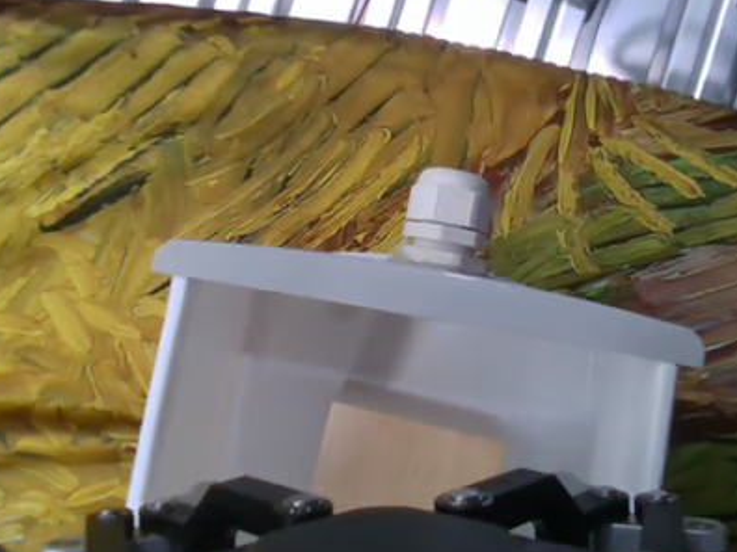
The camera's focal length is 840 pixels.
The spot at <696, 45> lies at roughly forty-three centimetres from the camera.
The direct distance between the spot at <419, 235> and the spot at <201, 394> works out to ten centimetres.
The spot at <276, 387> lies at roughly thirty-four centimetres from the camera.
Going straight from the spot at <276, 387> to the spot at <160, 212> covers sixteen centimetres.
